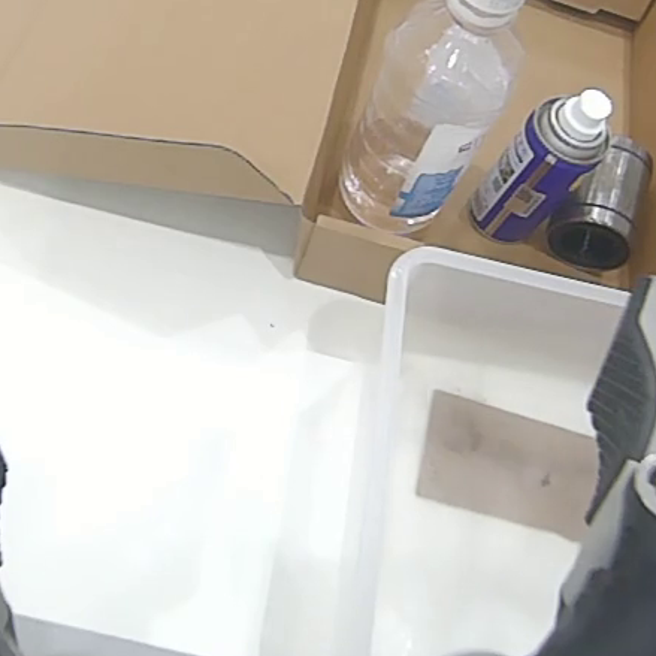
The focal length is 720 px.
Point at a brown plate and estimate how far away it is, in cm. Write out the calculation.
Location: (508, 453)
Edge pixels: (492, 515), (521, 416)
Span in the image = sqrt((521 - 492)^2 + (515 - 416)^2) = 103 px
Actual span: about 5.6 cm
Depth = focal length * actual span / span in the image = 720 * 5.6 / 103 = 39.1 cm
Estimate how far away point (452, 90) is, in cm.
32.4
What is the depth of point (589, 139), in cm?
36.3
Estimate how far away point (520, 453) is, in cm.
38.3
